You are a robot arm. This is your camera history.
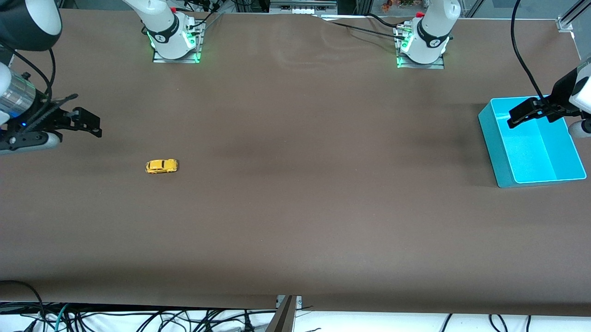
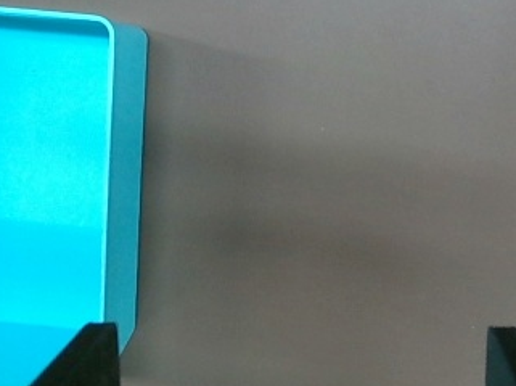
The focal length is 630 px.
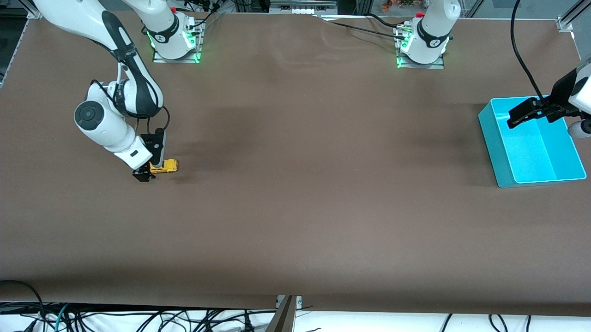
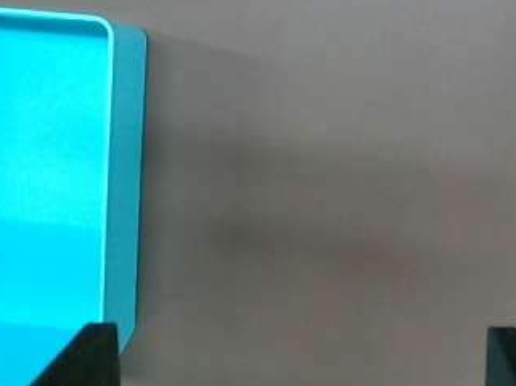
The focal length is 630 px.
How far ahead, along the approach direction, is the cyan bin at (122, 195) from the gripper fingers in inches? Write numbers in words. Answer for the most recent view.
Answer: Fifteen inches.
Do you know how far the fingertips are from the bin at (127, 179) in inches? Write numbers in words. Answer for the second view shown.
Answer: Seventeen inches.
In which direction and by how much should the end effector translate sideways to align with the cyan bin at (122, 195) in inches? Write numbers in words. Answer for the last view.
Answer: Seven inches left.
